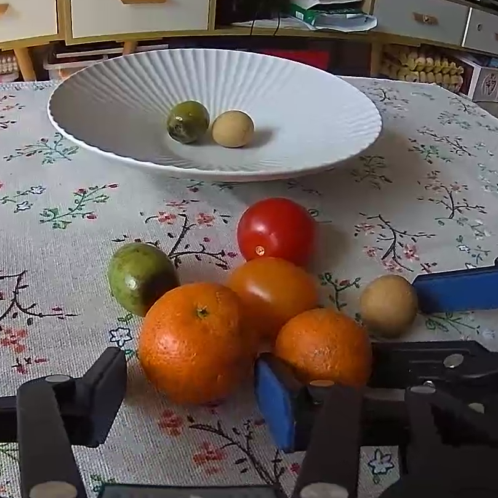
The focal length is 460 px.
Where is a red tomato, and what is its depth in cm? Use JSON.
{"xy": [276, 231], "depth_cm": 19.4}
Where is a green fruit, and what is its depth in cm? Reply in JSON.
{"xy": [186, 122], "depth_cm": 28.2}
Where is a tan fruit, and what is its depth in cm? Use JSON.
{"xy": [233, 129], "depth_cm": 28.2}
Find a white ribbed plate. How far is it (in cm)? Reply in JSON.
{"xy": [301, 111], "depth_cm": 30.6}
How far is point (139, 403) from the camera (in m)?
0.154
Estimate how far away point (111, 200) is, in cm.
24.6
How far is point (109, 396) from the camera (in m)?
0.118
